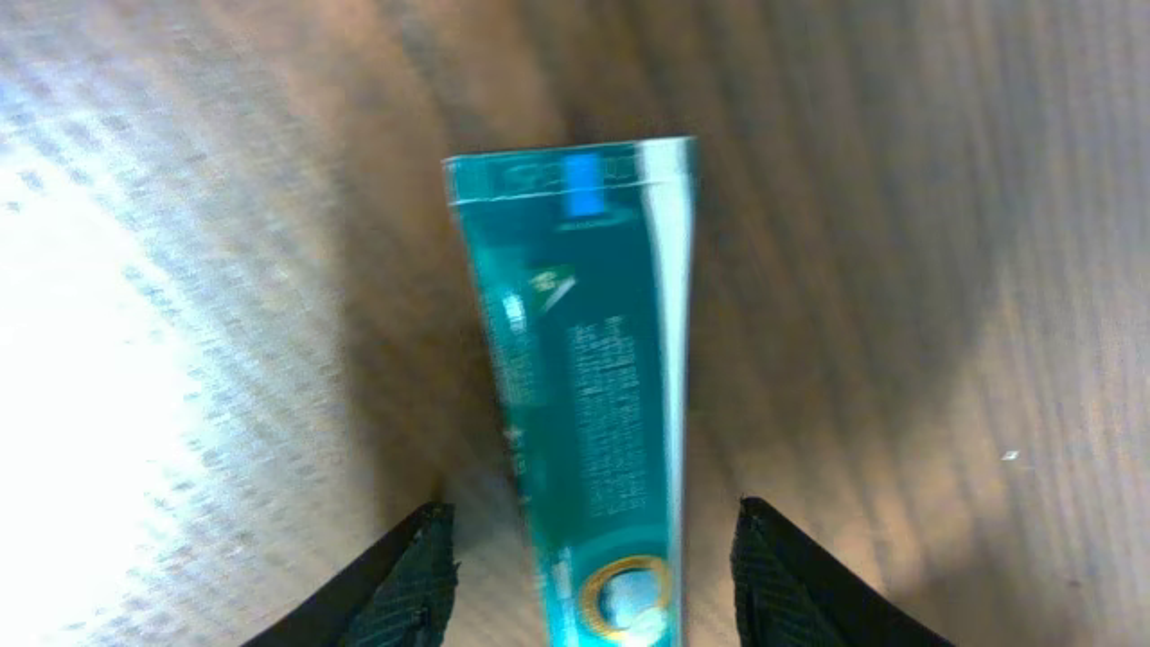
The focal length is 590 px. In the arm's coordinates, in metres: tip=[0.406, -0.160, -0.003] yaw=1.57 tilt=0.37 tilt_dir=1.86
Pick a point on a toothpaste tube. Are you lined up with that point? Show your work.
Toothpaste tube: at (572, 214)
Spot straight below the gripper: (573, 531)
Gap right in the picture ~ 0.000 m
Gap up in the picture ~ 0.051 m
Picture right, in the arm's axes = (cos(yaw), sin(yaw)) = (cos(1.57), sin(1.57)) = (0.001, 1.000)
Picture up, in the arm's axes = (-sin(yaw), cos(yaw)) = (-1.000, 0.001)
Move = gap right * picture right + gap up * picture up = 0.000 * (0.001, 1.000) + 0.051 * (-1.000, 0.001) = (-0.051, 0.000) m
New position = tip + move = (0.406, -0.160) + (-0.051, 0.000) = (0.355, -0.160) m
Distance to move = sqrt((-0.051)**2 + 0.000**2) = 0.051 m
Lined up (within 0.02 m)? 0.051 >= 0.02, so no
